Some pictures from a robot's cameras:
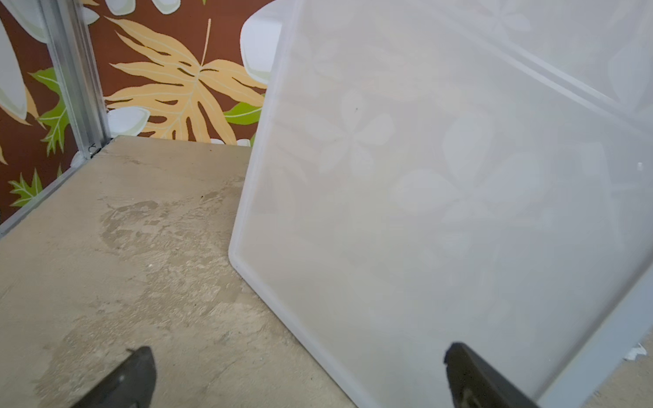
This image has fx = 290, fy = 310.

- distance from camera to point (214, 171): 40cm.
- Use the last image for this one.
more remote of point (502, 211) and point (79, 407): Point (502, 211).
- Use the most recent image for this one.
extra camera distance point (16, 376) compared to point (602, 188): 5cm.
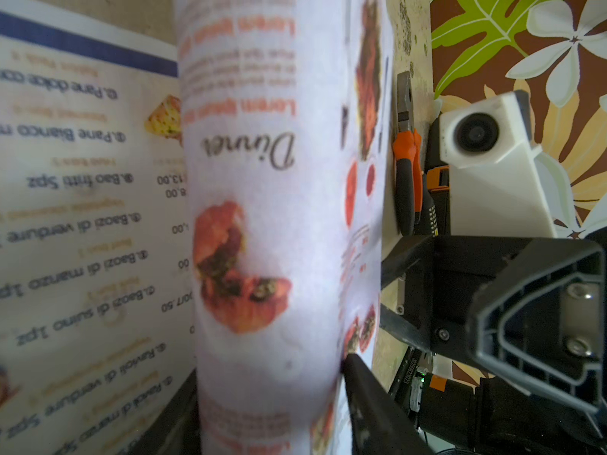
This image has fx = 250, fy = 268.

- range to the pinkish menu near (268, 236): 5cm.
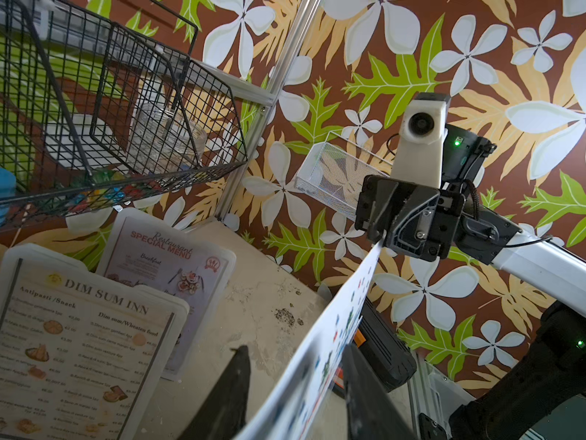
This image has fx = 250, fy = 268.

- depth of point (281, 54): 65cm.
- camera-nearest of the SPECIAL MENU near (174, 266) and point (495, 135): The SPECIAL MENU near (174, 266).
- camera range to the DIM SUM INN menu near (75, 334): 26cm.
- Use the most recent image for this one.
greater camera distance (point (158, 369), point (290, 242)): Point (290, 242).
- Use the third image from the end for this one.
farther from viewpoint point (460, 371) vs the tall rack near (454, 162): The tall rack near (454, 162).
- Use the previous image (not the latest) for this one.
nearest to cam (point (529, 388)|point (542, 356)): Point (529, 388).
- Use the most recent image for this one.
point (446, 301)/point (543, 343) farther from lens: Point (446, 301).
